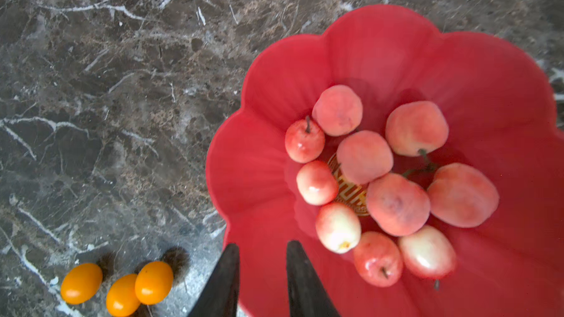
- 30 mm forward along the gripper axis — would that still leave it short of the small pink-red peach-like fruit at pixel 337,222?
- Yes
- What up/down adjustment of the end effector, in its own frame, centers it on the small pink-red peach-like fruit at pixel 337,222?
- Down: 44 mm
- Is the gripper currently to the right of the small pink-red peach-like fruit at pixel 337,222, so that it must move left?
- No
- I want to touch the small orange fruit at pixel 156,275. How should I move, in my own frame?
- Left: 101 mm, down: 110 mm, forward: 58 mm
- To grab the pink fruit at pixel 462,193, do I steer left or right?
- Right
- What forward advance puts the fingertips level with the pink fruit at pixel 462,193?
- Around 53 mm
